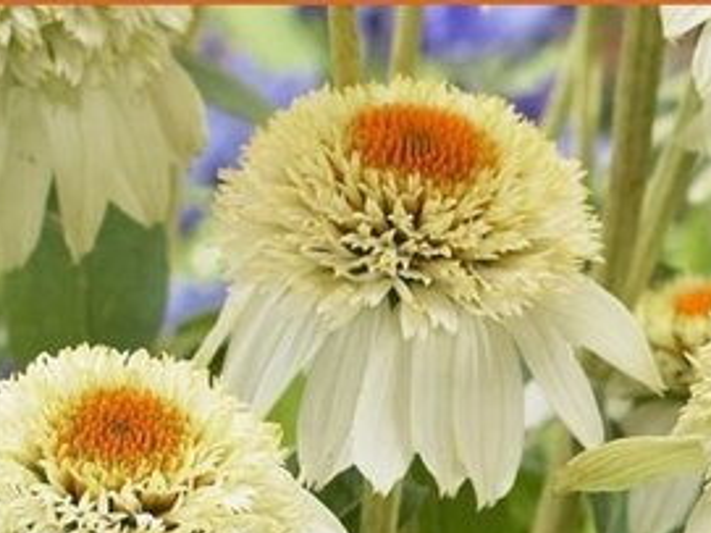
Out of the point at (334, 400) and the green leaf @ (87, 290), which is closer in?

The point at (334, 400)

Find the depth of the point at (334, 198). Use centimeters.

Approximately 68 cm

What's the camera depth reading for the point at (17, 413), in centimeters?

Approximately 64 cm

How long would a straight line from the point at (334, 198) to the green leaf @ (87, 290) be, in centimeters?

Approximately 14 cm

